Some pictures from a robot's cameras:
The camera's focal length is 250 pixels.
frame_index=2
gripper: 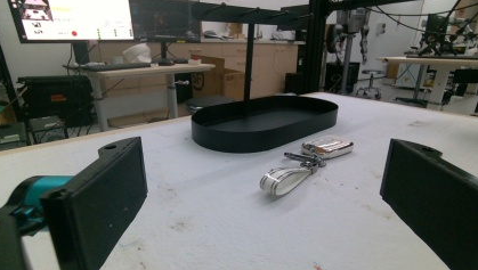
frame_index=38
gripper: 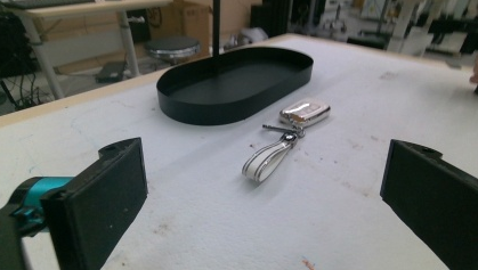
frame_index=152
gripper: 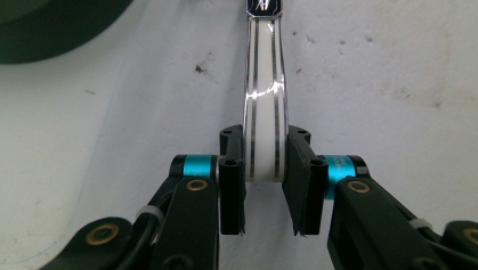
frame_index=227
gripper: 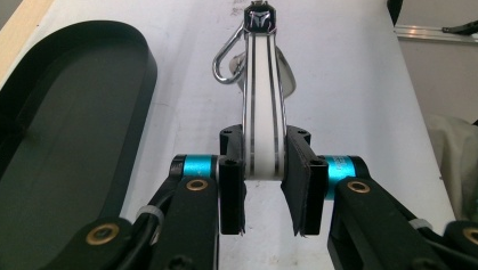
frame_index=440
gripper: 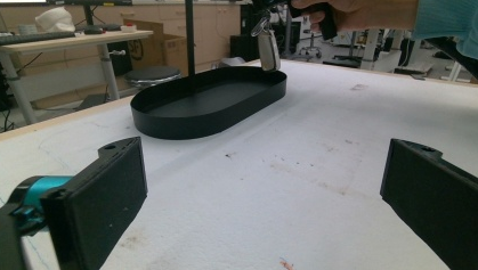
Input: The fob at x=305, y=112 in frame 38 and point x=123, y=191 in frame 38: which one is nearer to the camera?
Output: Point x=123, y=191 in frame 38
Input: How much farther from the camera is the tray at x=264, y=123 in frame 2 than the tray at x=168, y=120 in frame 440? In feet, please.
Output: 0.5 ft
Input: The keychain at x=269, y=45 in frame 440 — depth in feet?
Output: 1.3 ft
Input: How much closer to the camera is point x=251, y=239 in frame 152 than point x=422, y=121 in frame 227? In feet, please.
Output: 0.5 ft
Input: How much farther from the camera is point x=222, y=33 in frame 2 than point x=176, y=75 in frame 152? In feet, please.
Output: 8.9 ft
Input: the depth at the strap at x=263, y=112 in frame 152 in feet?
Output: 0.3 ft
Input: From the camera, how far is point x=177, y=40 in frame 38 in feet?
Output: 4.7 ft
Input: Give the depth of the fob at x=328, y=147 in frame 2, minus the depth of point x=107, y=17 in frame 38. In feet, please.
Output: -5.4 ft
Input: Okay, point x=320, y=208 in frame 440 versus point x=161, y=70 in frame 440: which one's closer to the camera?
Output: Point x=320, y=208 in frame 440
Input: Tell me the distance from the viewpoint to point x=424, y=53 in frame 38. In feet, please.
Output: 8.1 ft
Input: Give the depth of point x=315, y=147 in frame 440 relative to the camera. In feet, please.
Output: 0.9 ft
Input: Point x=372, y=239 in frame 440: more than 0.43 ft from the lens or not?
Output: Yes
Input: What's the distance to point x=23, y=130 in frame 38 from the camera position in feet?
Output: 1.0 ft
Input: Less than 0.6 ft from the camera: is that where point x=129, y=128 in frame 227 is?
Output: No
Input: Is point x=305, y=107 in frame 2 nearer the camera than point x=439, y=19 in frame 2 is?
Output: Yes
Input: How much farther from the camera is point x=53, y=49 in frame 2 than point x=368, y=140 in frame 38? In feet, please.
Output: 7.4 ft
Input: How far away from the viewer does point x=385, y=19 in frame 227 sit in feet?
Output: 1.1 ft
